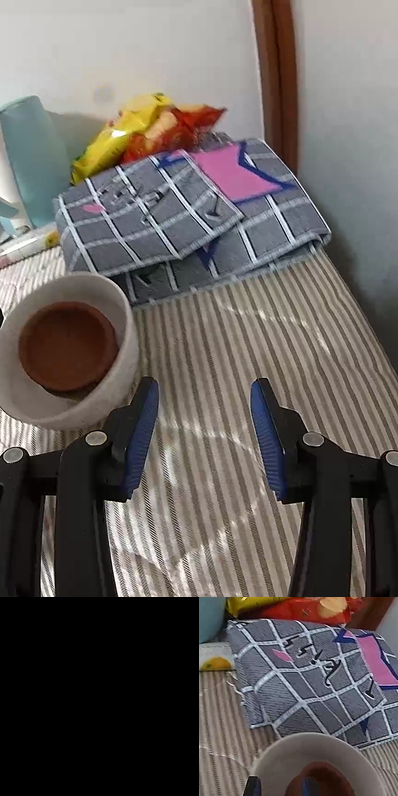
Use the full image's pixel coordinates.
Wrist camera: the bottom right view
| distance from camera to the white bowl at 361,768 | 19.3 cm |
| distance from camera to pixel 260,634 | 25.6 cm |
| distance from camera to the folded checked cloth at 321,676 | 28.1 cm |
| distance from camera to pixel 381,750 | 29.4 cm |
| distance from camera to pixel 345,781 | 18.8 cm |
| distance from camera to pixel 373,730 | 29.7 cm |
